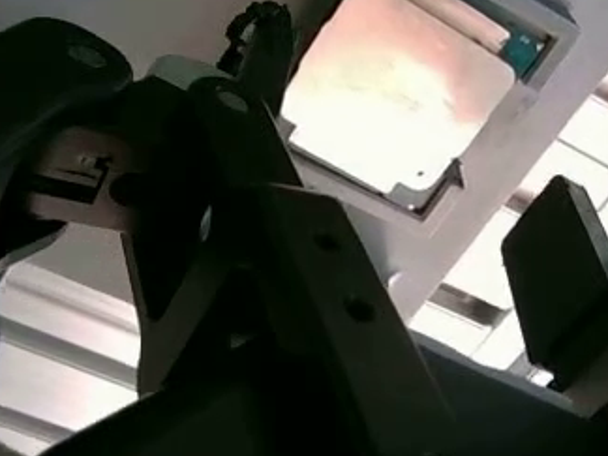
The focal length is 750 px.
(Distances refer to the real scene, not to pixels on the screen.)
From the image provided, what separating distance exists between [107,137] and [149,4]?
0.080 meters

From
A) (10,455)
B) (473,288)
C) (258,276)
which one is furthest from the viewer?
(473,288)

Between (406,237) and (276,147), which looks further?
(406,237)

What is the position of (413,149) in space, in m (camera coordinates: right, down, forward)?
(0.026, -0.018, 0.172)

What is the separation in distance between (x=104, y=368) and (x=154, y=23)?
127mm

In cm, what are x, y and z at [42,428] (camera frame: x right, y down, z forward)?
(-9.1, 6.9, 27.1)

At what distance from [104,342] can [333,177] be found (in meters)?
0.107

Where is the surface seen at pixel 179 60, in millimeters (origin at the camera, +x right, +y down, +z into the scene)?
(-21, -28, 125)

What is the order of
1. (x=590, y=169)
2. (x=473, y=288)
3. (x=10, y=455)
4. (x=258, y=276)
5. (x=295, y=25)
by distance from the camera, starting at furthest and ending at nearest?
(x=473, y=288), (x=590, y=169), (x=295, y=25), (x=258, y=276), (x=10, y=455)

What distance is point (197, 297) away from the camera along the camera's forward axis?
4.06 inches

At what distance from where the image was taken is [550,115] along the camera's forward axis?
0.590 ft

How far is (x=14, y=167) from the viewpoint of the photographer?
9.3 centimetres

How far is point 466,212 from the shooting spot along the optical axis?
0.199m

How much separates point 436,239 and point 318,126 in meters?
0.054

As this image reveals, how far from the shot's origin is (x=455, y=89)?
16.2 cm

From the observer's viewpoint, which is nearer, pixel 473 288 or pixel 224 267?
pixel 224 267

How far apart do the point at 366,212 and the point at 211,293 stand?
10.4 centimetres

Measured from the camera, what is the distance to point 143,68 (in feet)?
0.593

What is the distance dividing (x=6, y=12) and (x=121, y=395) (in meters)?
0.134

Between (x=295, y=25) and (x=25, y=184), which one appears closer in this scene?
(x=25, y=184)

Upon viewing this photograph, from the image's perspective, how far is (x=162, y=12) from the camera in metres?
0.172

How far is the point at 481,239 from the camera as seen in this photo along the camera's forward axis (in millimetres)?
212

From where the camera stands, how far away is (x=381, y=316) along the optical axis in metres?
0.084
